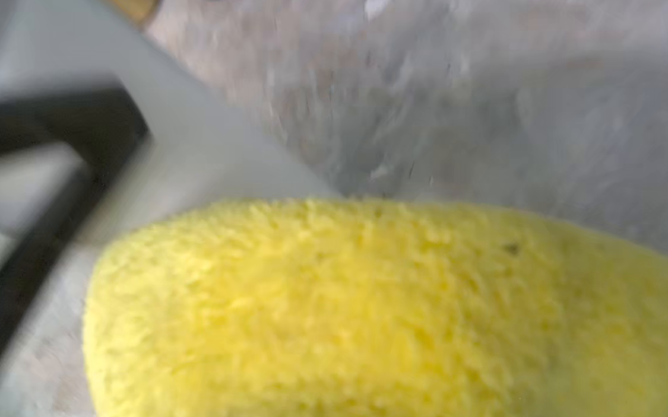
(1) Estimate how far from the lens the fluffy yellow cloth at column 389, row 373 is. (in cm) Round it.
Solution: 5 centimetres
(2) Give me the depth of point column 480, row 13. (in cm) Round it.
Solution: 25 centimetres
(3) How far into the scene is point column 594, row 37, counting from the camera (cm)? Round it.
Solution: 22 centimetres
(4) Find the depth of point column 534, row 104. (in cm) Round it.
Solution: 22 centimetres
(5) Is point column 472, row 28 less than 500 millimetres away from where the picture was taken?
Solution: yes
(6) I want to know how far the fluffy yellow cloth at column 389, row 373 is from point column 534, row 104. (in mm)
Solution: 210 millimetres
